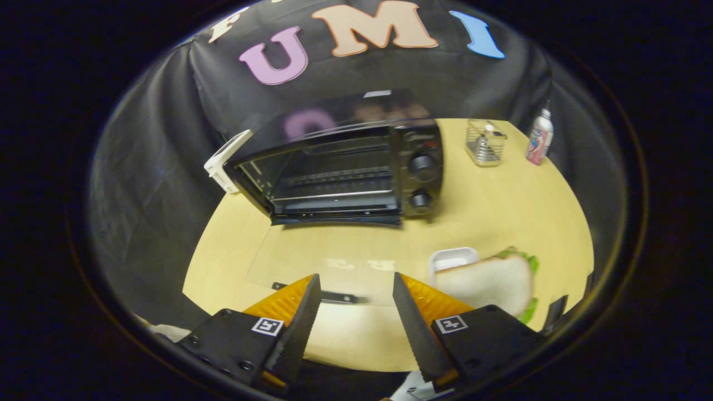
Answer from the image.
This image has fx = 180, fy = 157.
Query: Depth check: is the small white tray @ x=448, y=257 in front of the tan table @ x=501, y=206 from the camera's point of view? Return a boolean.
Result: True
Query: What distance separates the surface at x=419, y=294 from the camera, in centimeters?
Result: 10.5 centimeters
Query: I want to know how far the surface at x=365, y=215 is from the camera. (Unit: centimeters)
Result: 31.4 centimeters
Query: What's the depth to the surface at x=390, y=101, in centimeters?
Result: 22.8 centimeters
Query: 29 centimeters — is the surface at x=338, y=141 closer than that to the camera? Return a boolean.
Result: True
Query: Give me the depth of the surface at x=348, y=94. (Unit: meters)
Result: 0.549 meters
